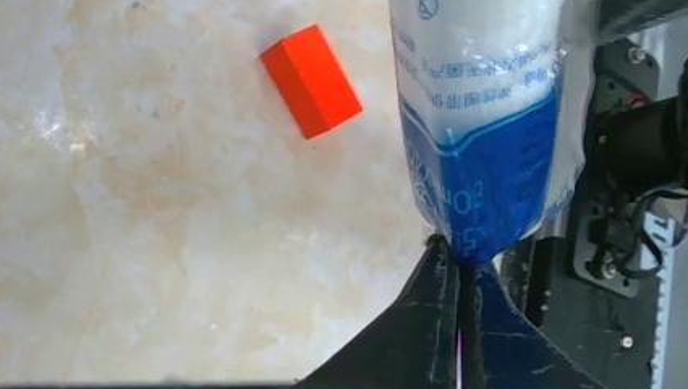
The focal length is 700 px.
Of the two, the spot at pixel column 547, row 334 and the spot at pixel column 164, row 252, the farther is the spot at pixel column 547, row 334.
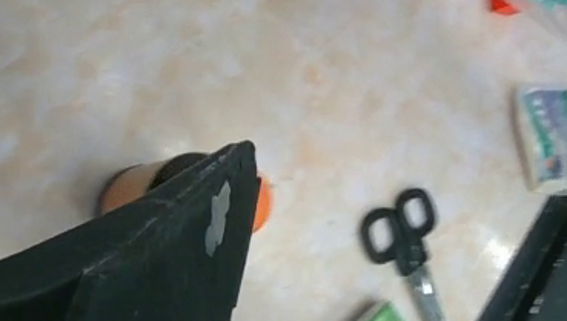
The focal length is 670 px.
Of the two, the spot at pixel column 387, row 23 and the spot at pixel column 235, row 2, the farther is the spot at pixel column 387, row 23.
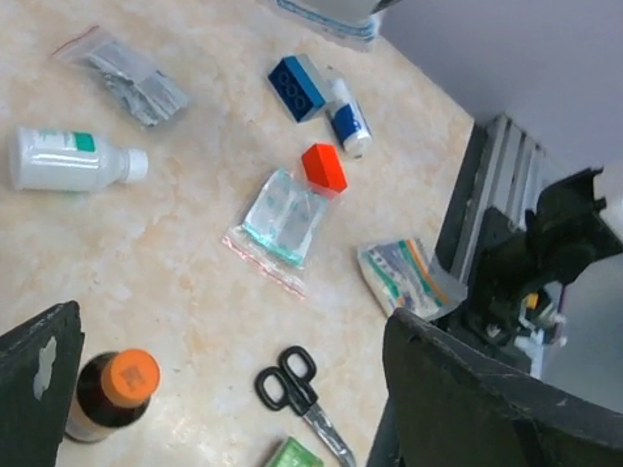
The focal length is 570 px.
Of the two, the spot at pixel column 501, row 122 and the spot at pixel column 189, row 182, the farther is the spot at pixel column 501, row 122.
